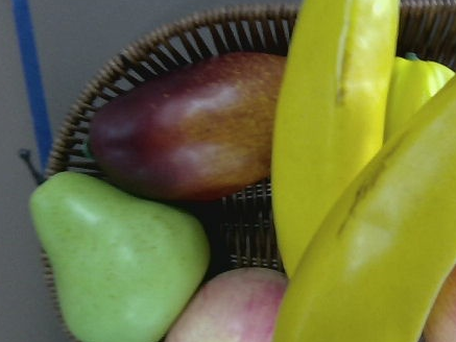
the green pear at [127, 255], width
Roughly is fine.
3 inches

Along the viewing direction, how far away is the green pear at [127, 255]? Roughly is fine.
8 inches

